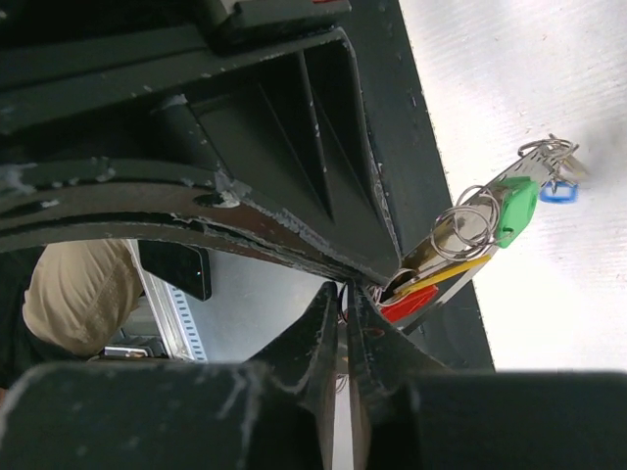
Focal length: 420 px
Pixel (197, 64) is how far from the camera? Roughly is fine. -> 3 inches.
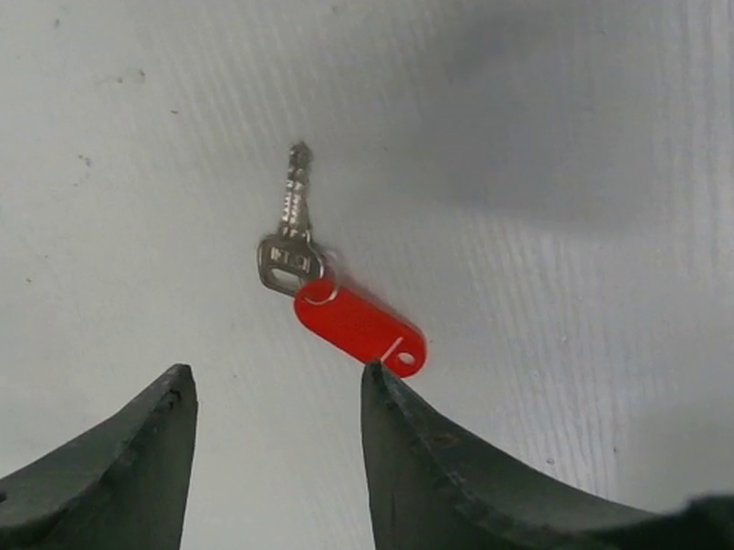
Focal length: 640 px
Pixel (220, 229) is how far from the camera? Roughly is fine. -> 9 inches.
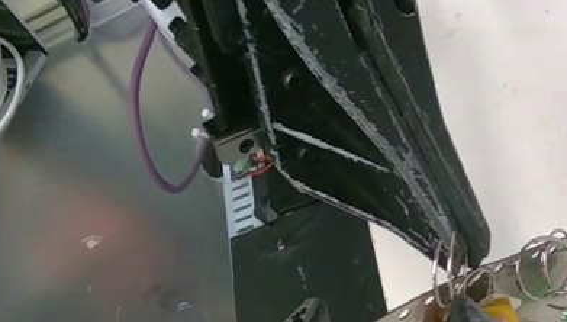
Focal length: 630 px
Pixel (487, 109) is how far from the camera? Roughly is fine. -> 20 inches.
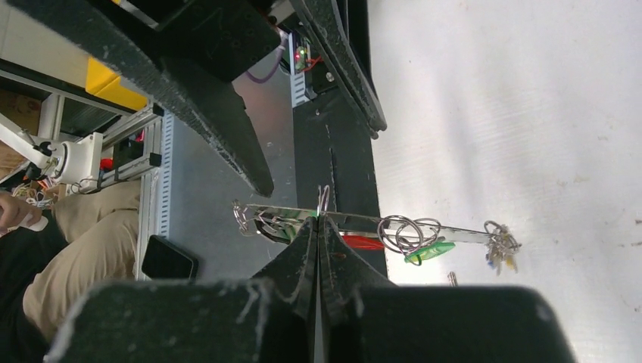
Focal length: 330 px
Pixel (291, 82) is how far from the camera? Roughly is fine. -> 21 inches.
